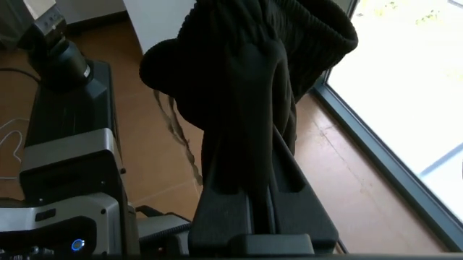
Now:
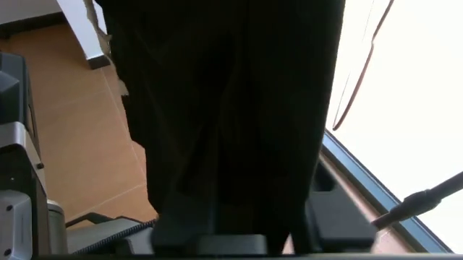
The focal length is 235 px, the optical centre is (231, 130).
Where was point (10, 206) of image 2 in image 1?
[104, 210]
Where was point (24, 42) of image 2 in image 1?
[93, 39]
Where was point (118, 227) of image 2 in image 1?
[167, 221]
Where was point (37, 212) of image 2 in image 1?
[124, 216]
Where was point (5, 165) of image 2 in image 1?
[97, 168]
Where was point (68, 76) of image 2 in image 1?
[127, 72]
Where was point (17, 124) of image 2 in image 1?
[106, 130]
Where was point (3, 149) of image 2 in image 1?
[96, 153]
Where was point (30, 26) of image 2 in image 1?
[98, 24]
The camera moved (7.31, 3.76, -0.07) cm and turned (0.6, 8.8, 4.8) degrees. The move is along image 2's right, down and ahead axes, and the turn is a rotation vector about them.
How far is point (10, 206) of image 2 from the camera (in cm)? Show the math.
In image 1: (104, 210)
Lens distortion: too large to triangulate
Depth by eye ≈ 32.4 cm
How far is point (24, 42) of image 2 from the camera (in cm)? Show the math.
In image 1: (93, 39)
Lens distortion: too large to triangulate
Depth by eye ≈ 196.9 cm
